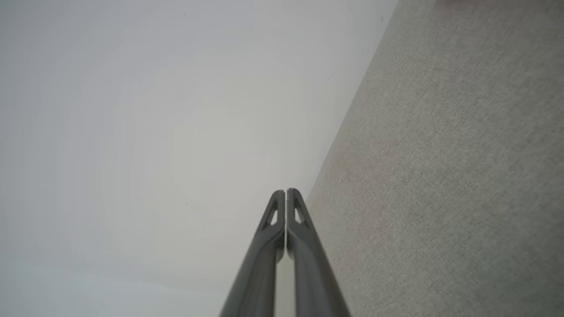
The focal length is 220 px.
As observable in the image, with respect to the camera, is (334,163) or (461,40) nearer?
(461,40)

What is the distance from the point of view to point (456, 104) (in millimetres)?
170

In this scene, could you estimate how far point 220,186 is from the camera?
0.701 meters

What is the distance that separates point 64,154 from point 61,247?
359 millimetres

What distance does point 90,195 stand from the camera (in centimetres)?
66.0

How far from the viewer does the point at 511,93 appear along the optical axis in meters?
0.132

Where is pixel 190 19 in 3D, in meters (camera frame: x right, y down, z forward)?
(-0.204, -0.312, 0.479)

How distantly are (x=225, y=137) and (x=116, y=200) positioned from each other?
0.423 meters

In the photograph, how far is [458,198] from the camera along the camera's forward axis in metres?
0.151

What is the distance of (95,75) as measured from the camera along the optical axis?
0.497 metres

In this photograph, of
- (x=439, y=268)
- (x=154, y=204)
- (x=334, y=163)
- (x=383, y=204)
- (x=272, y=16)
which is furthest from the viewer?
(x=154, y=204)

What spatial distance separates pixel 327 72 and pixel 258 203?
1.522 feet

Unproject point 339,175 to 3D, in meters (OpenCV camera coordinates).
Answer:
(0.092, 0.027, 0.344)

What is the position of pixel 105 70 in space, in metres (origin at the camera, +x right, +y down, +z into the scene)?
(-0.412, -0.206, 0.495)

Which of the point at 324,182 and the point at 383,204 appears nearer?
the point at 383,204

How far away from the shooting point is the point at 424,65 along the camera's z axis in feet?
0.717

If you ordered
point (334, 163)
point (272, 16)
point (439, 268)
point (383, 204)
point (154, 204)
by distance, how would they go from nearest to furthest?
point (439, 268) < point (383, 204) < point (334, 163) < point (272, 16) < point (154, 204)

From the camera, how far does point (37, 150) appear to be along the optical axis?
55.2 cm

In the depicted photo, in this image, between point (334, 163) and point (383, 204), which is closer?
point (383, 204)

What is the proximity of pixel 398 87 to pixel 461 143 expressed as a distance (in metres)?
0.119

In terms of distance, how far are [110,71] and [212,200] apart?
0.447 m

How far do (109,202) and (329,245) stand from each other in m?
0.727

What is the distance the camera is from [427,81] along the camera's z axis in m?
0.207
